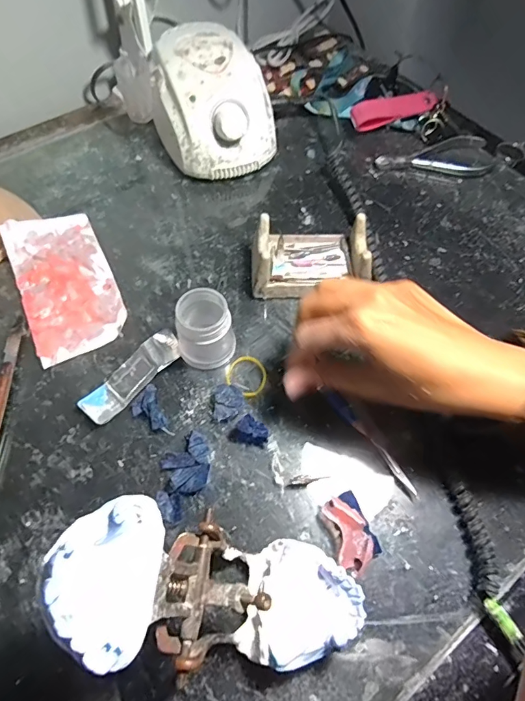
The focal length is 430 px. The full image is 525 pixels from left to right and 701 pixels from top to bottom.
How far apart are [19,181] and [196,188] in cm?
17.5

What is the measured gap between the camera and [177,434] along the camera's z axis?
1.009 ft

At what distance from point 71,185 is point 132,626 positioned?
1.322 feet

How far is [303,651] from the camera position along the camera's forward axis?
0.766 ft

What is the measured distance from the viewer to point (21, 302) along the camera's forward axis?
35.6cm

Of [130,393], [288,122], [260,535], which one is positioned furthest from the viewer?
[288,122]

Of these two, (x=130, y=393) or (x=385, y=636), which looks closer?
(x=385, y=636)

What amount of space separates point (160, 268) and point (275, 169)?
0.167 metres

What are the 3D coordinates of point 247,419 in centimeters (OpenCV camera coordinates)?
(-1.1, 5.0, 31.2)

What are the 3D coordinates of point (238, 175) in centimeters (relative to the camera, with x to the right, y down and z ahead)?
(-2.5, -17.7, 43.6)

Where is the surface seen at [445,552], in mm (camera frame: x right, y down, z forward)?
(118, 130, 276)

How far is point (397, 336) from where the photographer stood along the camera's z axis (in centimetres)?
23.2

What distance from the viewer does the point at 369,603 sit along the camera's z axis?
10.34 inches

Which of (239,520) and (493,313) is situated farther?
(493,313)

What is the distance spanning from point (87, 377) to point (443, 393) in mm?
251

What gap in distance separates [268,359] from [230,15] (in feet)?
1.533

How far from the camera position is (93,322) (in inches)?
13.78

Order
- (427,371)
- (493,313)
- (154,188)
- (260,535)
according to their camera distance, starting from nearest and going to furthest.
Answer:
(427,371)
(260,535)
(493,313)
(154,188)

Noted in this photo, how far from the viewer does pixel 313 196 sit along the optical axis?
1.414 feet

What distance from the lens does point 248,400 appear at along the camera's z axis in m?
0.322

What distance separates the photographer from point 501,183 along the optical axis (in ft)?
1.464

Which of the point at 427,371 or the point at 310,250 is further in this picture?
the point at 310,250

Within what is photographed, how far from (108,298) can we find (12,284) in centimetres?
8.6
